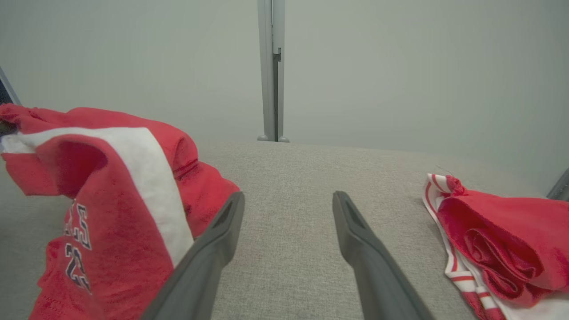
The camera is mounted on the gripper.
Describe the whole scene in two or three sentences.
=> Two bunches of red and white fabric lie on a flat greyish-beige surface, one at the left and one at the right. Two dark gripper fingers reach in from the bottom of the view. Behind the surface is a plain pale backdrop with an upright metal post.
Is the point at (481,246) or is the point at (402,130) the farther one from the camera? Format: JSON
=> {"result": "point at (402,130)"}
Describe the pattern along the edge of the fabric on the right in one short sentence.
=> It has red and white stripes along its edge.
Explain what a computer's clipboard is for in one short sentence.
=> It temporarily holds copied or cut data so that it can be pasted elsewhere.
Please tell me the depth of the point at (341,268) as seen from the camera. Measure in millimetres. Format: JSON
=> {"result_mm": 183}
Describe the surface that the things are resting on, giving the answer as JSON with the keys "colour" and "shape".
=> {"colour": "greyish beige", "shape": "flat"}
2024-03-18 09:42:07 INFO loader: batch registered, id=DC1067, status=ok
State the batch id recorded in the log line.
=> The batch id is DC1067.
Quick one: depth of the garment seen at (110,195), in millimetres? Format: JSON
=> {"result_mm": 110}
